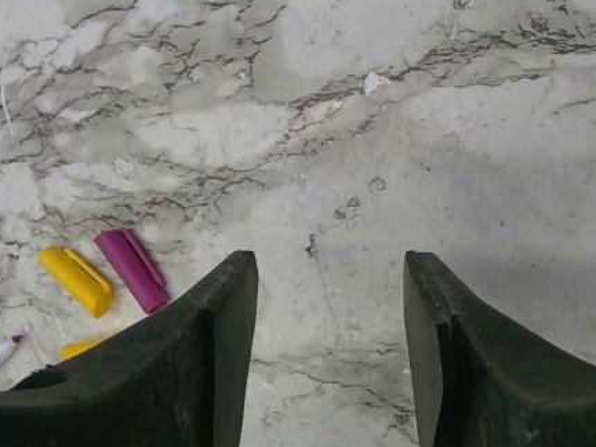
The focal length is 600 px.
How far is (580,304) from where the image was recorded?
18.8cm

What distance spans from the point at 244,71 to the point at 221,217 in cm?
6.0

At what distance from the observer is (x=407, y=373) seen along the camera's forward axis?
0.219 metres

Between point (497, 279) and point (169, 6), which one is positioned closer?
point (497, 279)

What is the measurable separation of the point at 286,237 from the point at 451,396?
0.154 metres

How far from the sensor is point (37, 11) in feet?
0.955

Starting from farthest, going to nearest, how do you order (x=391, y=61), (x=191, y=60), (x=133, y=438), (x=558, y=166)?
(x=191, y=60) > (x=391, y=61) > (x=558, y=166) > (x=133, y=438)

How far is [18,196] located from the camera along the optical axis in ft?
1.003

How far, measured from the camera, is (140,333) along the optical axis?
0.310 feet

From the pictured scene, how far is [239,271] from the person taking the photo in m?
0.132

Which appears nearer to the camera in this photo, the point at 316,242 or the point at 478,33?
the point at 478,33

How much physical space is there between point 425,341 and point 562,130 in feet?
0.362

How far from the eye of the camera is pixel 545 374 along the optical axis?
7.2 cm

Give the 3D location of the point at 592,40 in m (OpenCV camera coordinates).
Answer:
(0.094, -0.058, 0.179)

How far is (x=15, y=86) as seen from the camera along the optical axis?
0.989ft

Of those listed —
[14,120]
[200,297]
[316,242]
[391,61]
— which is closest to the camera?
[200,297]

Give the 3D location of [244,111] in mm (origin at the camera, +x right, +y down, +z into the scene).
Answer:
(-21, -45, 242)

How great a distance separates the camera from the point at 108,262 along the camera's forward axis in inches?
11.11

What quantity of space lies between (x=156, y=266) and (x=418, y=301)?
171 mm

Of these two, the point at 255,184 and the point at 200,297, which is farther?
the point at 255,184

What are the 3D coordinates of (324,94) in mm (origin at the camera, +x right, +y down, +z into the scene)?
(11, -49, 225)

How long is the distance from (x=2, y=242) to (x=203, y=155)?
0.129m

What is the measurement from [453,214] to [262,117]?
0.278ft
